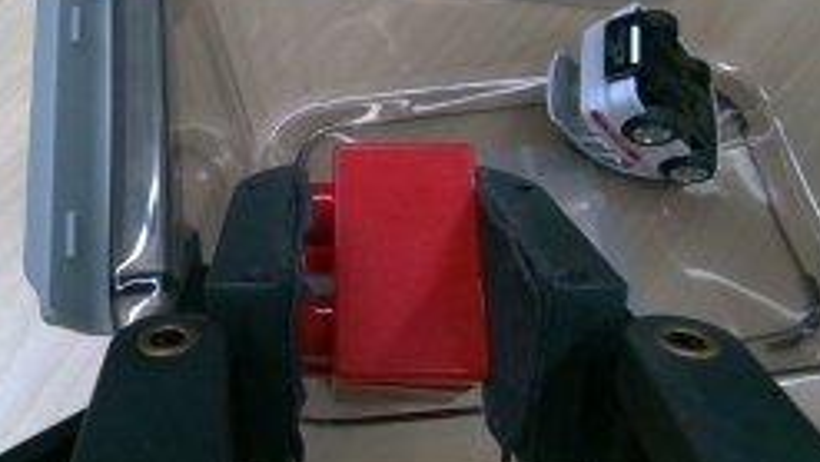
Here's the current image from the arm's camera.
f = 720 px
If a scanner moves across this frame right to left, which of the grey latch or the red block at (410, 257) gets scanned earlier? the red block
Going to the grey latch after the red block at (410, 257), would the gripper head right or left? left
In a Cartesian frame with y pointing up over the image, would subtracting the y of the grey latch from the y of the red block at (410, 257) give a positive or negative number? negative
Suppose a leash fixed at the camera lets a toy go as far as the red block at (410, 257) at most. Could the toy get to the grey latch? no
